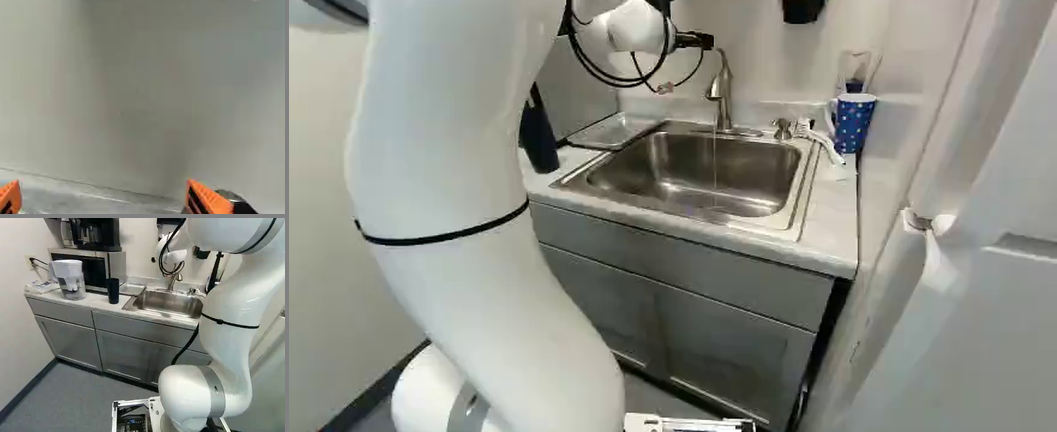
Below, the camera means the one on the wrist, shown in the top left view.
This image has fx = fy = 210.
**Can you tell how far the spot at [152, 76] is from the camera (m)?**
About 0.305 m

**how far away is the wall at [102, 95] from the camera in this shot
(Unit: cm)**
About 32.0 cm

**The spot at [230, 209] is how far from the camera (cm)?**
About 14.3 cm

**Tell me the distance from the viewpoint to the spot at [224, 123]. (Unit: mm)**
About 325 mm

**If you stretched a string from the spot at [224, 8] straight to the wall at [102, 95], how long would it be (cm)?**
About 18.0 cm

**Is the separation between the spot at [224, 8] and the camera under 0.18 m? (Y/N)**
N

